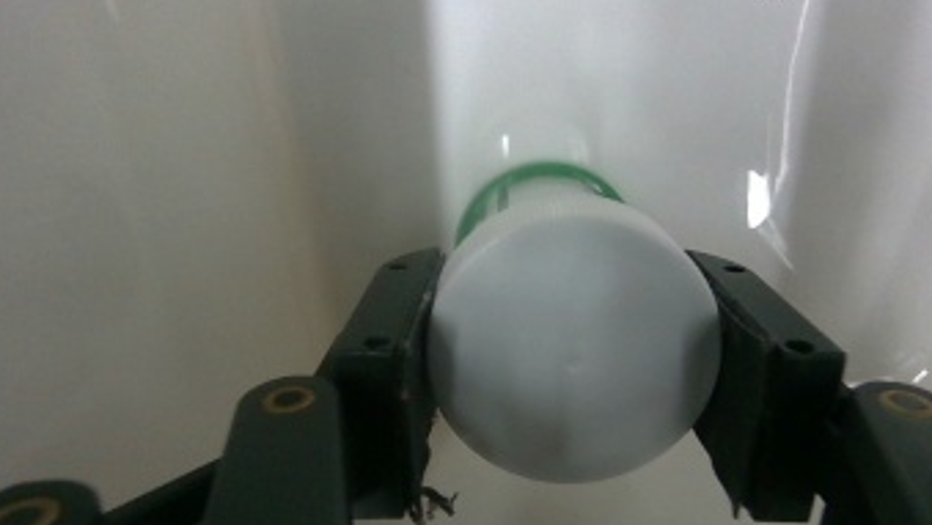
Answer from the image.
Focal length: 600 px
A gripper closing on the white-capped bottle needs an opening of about 4.1 centimeters.
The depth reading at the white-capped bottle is 8.1 centimeters.
